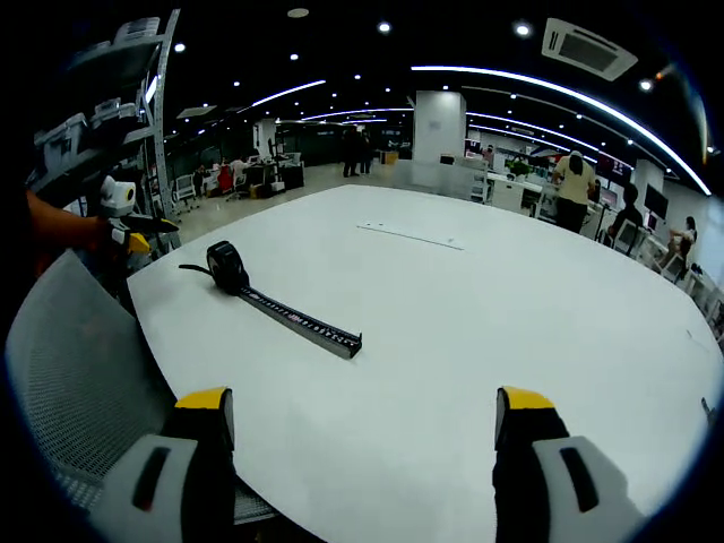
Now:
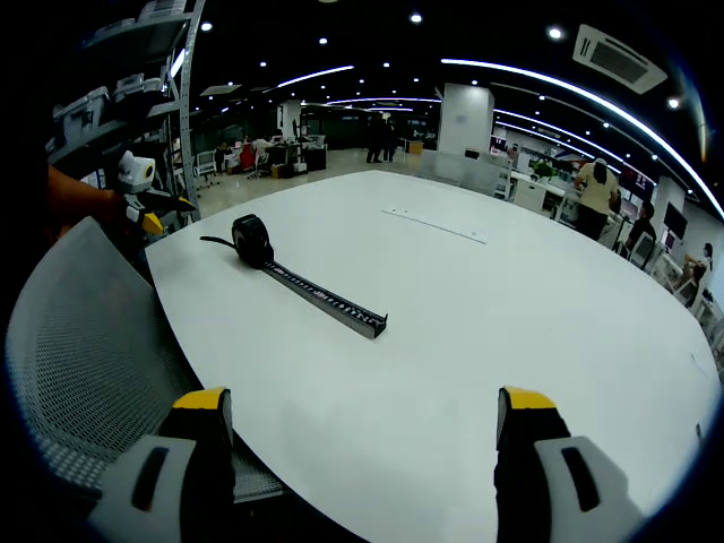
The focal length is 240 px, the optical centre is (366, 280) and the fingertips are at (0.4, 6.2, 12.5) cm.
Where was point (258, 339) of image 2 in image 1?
[237, 367]
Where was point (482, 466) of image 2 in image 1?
[478, 466]
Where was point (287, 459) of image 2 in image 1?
[281, 476]
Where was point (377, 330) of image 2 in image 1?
[352, 350]
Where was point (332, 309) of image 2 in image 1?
[307, 332]
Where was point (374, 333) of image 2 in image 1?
[350, 354]
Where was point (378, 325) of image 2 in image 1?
[353, 345]
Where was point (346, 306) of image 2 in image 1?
[321, 327]
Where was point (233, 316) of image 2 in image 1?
[213, 344]
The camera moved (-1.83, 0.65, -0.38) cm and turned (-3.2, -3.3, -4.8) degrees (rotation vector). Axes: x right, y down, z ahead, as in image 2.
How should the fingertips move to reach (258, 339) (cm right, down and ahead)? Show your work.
Same point in image 1: (237, 367)
Lens distortion: too large to triangulate
Depth by eye ≈ 27.0 cm
Right of the camera ≈ -13.4 cm
Down from the camera ≈ 7.4 cm
Offset = (right, down, depth) - fingertips = (-13.4, 7.4, 27.0) - (0.4, 6.2, 12.5) = (-13.8, 1.2, 14.5) cm
Between the fingers? no
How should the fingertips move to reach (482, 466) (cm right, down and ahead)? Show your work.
Same point in image 1: (478, 466)
Lens distortion: too large to triangulate
Depth by eye ≈ 15.1 cm
Right of the camera ≈ 10.7 cm
Down from the camera ≈ 17.2 cm
Offset = (right, down, depth) - fingertips = (10.7, 17.2, 15.1) - (0.4, 6.2, 12.5) = (10.3, 11.0, 2.6) cm
Between the fingers? no
